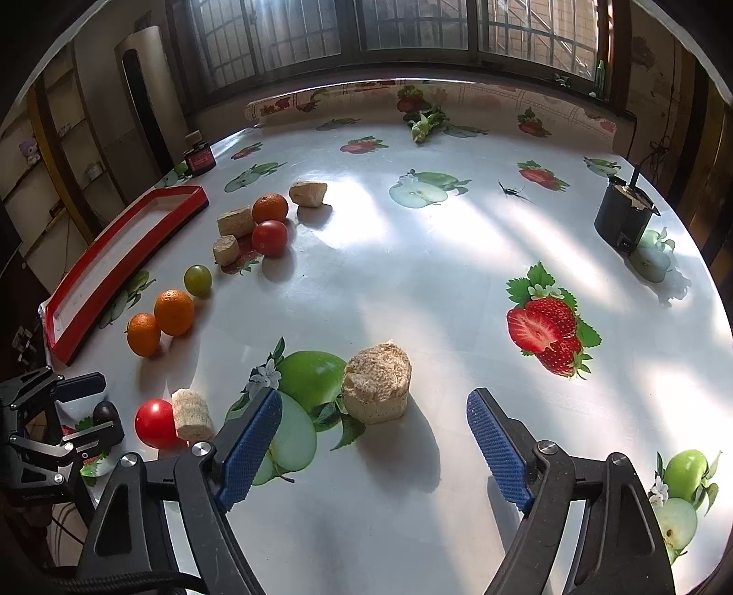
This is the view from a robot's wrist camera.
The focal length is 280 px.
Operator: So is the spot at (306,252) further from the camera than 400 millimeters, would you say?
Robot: no
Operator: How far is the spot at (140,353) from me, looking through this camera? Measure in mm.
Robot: 164 millimeters
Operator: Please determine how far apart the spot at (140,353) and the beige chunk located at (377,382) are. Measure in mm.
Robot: 189 millimeters
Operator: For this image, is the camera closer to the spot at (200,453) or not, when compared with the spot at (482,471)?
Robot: yes
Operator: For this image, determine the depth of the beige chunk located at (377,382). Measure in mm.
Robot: 127 millimeters
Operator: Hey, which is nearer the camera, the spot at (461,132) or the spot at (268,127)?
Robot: the spot at (461,132)
